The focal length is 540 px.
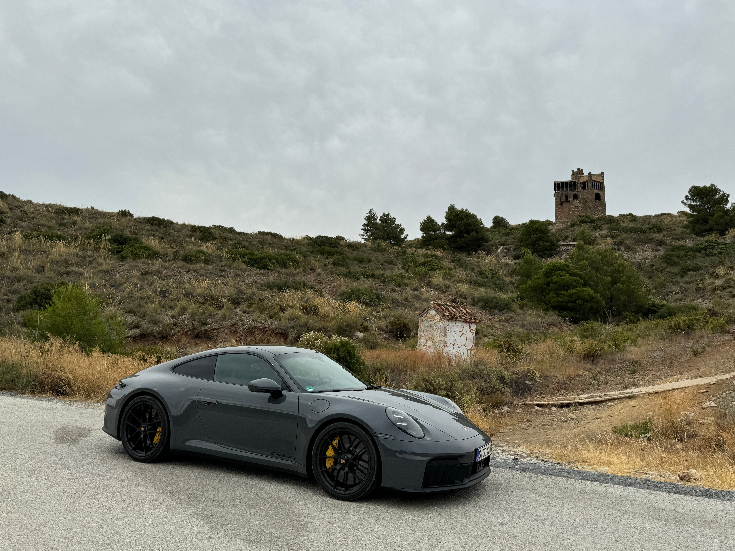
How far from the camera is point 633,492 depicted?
5.15 m

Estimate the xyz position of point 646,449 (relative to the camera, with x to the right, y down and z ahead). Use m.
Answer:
(4.05, 2.53, 7.83)

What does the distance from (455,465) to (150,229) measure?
37.1 meters

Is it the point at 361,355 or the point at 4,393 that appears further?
the point at 361,355

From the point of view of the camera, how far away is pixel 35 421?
7409 millimetres

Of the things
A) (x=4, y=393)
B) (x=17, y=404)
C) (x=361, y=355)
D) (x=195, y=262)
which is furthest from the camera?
(x=195, y=262)

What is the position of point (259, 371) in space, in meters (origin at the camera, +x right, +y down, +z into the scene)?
(-1.07, 0.95, 5.37)

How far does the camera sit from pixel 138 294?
75.4 feet

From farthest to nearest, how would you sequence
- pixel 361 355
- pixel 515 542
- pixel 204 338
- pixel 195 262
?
1. pixel 195 262
2. pixel 204 338
3. pixel 361 355
4. pixel 515 542

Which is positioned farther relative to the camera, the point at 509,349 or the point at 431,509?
the point at 509,349

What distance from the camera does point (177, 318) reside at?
69.1 feet

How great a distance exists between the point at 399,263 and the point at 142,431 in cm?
3356

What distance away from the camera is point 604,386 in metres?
14.2

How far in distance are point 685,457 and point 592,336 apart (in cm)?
1370

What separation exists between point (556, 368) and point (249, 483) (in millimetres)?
12239

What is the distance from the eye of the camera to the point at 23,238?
30.4m

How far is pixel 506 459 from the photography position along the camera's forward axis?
666cm

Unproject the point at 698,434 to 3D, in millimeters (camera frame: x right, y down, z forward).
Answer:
(5144, 2484, 8404)

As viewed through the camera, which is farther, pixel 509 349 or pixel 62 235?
pixel 62 235

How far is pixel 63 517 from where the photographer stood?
397 centimetres

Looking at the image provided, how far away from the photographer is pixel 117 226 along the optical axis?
121 feet

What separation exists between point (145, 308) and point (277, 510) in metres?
19.0

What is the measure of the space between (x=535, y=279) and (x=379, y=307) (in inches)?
405
